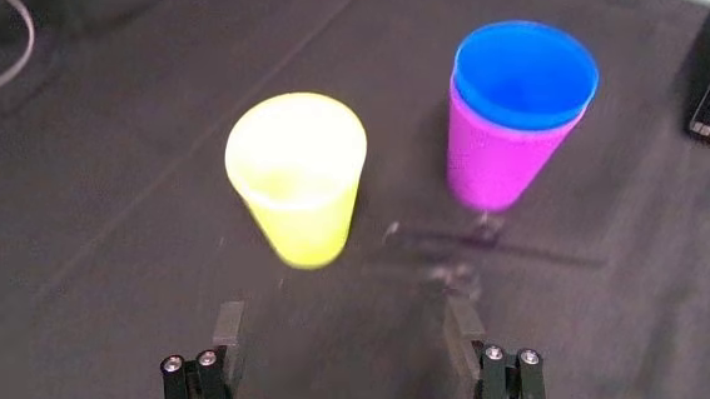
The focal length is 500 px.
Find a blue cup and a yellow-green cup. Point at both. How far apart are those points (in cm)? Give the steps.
Blue cup: at (525, 74), depth: about 26.4 cm
Yellow-green cup: at (297, 149), depth: about 26.0 cm
Difference across the image: about 12.9 cm
Depth difference = 26.4 - 26.0 = 0.4 cm
Total distance = sqrt(difference across the image^2 + depth difference^2) = sqrt(12.9^2 + 0.4^2) = 12.9 cm
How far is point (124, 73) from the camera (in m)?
0.39
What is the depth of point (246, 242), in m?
0.29
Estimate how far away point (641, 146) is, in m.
0.31
